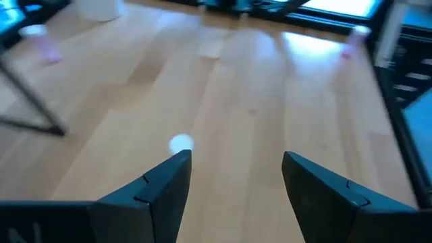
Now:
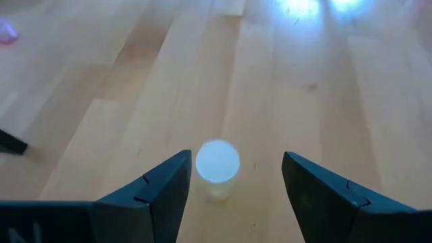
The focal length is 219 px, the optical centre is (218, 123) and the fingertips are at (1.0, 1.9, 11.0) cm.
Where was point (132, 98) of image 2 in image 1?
[135, 110]
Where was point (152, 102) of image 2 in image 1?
[148, 114]
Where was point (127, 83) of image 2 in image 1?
[133, 99]
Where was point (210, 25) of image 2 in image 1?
[194, 64]
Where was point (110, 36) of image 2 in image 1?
[123, 65]
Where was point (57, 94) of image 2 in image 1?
[85, 102]
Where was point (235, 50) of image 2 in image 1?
[208, 83]
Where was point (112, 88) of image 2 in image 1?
[122, 102]
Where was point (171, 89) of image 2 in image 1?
[161, 106]
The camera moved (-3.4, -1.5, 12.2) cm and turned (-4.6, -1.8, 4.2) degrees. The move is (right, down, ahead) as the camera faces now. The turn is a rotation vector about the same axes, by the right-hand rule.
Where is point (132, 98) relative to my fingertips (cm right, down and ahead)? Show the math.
Match in image 1: (135, 110)
Lens distortion: small
Corrected for the turn = (135, 110) rotated by (4.6, 1.8, -4.2) degrees = (141, 98)
Disparity in x = 141 - 132 = 9 px, too small to triangulate
Estimated depth ≈ 23.3 cm
Right of the camera = (x - centre x) · depth / focal length = (132 - 218) · 23.3 / 219 = -9.1 cm
Down from the camera = (y - centre y) · depth / focal length = (98 - 123) · 23.3 / 219 = -2.7 cm
From the fingertips = (right, down, depth) - fingertips = (-9.1, -2.7, 23.3) - (1.0, 1.9, 11.0) = (-10.1, -4.6, 12.3) cm
Between the fingers? no
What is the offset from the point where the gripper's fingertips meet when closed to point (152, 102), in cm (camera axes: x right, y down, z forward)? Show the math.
Match in image 1: (148, 114)
Lens distortion: small
Corrected for the turn = (148, 114) rotated by (4.6, 1.8, -4.2) degrees = (154, 101)
Disparity in x = 154 - 152 = 2 px, too small to triangulate
Estimated depth ≈ 23.0 cm
Right of the camera = (x - centre x) · depth / focal length = (152 - 218) · 23.0 / 219 = -6.9 cm
Down from the camera = (y - centre y) · depth / focal length = (102 - 123) · 23.0 / 219 = -2.2 cm
From the fingertips = (right, down, depth) - fingertips = (-6.9, -2.2, 23.0) - (1.0, 1.9, 11.0) = (-7.9, -4.1, 12.0) cm
Between the fingers? no
